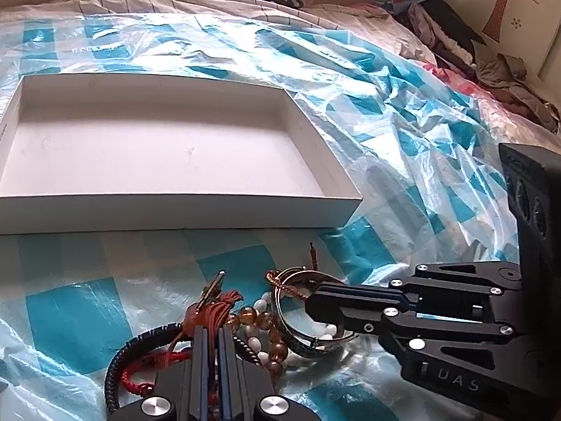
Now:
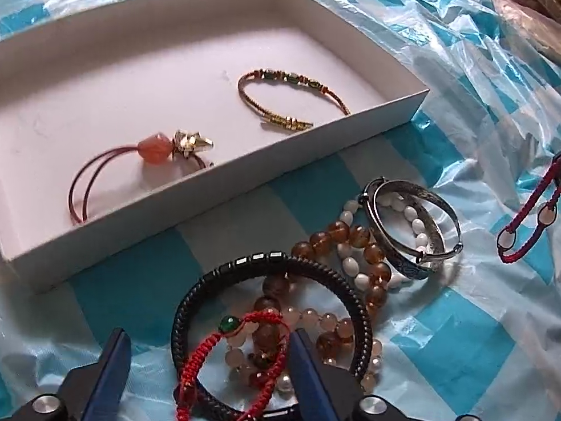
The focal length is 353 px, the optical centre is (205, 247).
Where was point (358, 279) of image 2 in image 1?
[260, 355]
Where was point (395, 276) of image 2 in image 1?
[291, 355]
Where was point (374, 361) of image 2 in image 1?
out of view
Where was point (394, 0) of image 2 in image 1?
[373, 108]
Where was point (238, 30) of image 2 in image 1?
[214, 129]
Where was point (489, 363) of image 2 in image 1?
out of view
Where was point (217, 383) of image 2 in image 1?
hidden
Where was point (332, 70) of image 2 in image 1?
[288, 175]
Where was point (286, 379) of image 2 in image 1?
hidden
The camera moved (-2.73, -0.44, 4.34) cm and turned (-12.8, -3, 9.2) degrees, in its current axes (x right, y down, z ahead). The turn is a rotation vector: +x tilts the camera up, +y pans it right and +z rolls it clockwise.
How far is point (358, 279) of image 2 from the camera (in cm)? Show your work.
Match in image 1: (260, 355)
Lens distortion: too large to triangulate
Estimated depth ≈ 16.1 cm
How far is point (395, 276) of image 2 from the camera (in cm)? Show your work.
Match in image 1: (291, 355)
Lens distortion: too large to triangulate
Estimated depth ≈ 16.3 cm
